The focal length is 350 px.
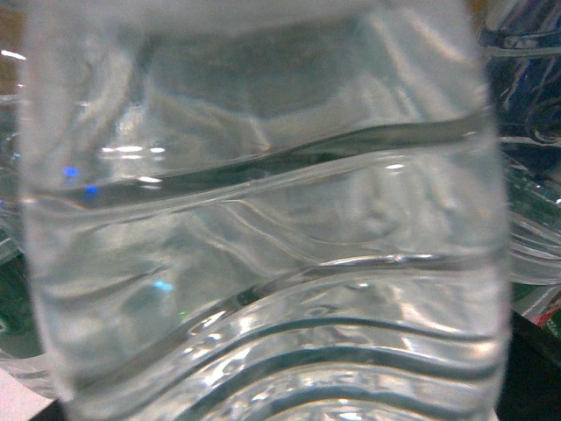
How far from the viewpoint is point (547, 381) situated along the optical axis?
6.6cm

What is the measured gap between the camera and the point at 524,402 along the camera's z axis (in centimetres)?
7.2

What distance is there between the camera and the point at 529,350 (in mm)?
72

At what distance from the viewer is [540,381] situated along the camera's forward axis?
2.68 inches

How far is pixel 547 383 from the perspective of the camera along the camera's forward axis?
0.218ft
